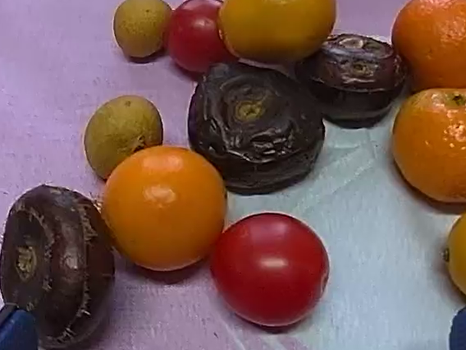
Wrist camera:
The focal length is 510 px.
A tray lid slides in from the camera's right side. Which is hidden last: the red tomato seen at (270, 264) or the smooth orange seen at (165, 197)? the smooth orange
From the camera's view, which side of the smooth orange seen at (165, 197) faces away from the red tomato seen at (270, 264), left or right, so a sideways reach there won't hit the red tomato seen at (270, 264)? left
